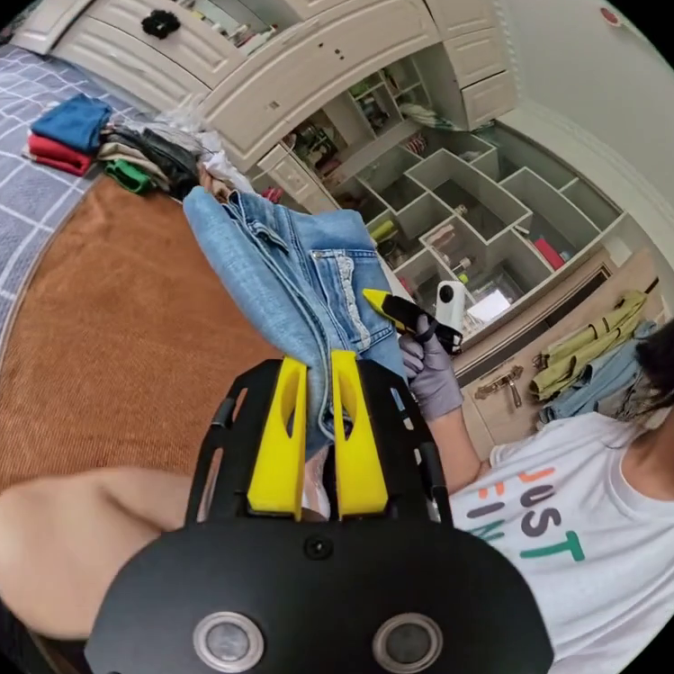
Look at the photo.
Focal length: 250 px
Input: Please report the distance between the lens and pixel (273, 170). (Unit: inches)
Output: It's about 62.5 inches away.
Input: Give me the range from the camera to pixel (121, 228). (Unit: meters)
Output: About 0.509 meters.
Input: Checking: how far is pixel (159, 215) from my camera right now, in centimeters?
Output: Its depth is about 68.4 centimeters.
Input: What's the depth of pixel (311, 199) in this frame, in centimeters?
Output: Pixel (311, 199) sits about 198.1 centimeters away.
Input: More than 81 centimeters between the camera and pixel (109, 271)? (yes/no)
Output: No.
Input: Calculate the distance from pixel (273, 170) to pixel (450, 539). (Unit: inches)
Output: The distance is about 80.7 inches.
